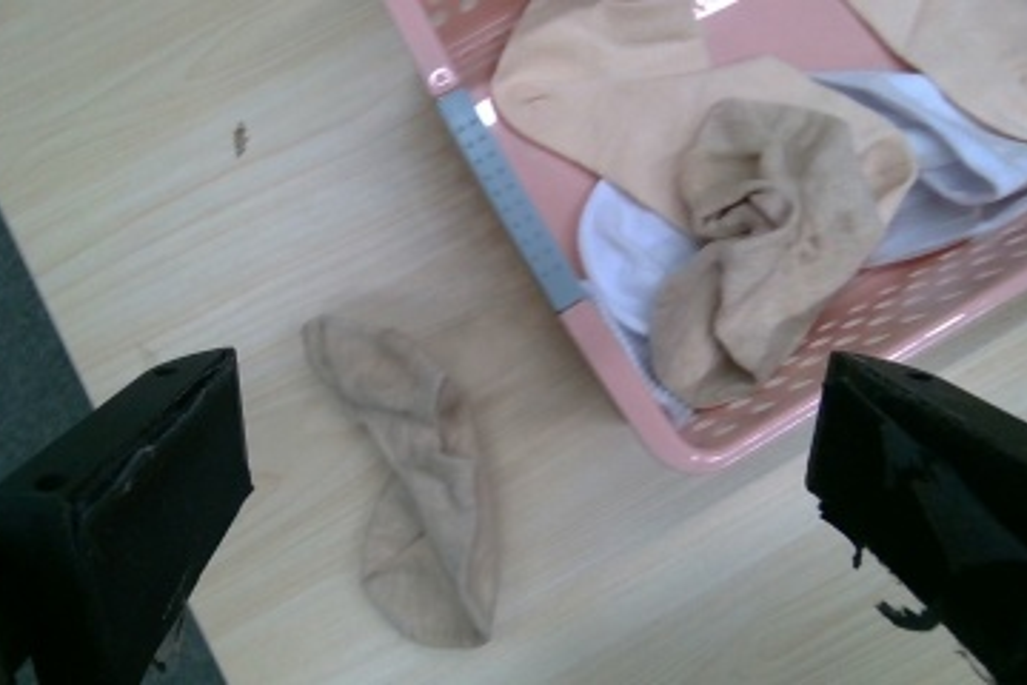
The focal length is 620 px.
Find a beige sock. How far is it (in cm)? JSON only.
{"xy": [432, 563], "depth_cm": 26.7}
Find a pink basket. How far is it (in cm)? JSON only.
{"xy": [908, 303], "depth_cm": 22.3}
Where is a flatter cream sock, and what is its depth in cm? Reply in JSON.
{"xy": [783, 212], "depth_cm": 22.7}
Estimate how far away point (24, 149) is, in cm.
28.1
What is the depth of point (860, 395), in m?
0.082
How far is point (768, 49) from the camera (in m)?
0.283
